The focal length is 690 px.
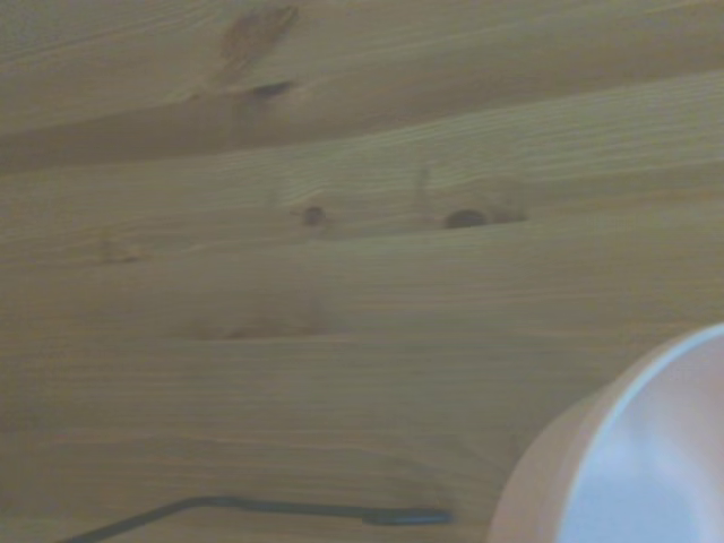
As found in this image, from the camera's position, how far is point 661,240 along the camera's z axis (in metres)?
0.294

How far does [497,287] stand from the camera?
1.034 feet

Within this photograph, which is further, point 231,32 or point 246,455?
point 231,32

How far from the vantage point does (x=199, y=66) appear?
410mm

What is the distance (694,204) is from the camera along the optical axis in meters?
0.293

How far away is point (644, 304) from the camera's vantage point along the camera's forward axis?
29.1cm

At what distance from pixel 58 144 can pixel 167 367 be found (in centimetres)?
17.0

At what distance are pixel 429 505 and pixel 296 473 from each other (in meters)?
0.066

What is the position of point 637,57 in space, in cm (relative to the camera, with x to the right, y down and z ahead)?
(12.5, -9.9, 31.6)

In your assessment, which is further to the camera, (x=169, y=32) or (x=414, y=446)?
(x=169, y=32)

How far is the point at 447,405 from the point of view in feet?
1.020

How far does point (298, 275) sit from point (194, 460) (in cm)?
10.7

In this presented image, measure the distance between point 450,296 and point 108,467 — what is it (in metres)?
0.203

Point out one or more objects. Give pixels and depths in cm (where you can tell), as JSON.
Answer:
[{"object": "bowl", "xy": [635, 454]}, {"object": "rack", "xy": [260, 509], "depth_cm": 33.2}]

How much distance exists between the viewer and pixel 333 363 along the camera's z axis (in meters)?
0.336

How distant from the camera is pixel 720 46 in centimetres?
30.4

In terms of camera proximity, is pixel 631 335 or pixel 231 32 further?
pixel 231 32

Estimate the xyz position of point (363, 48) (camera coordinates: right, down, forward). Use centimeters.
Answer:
(0.2, -12.1, 37.1)
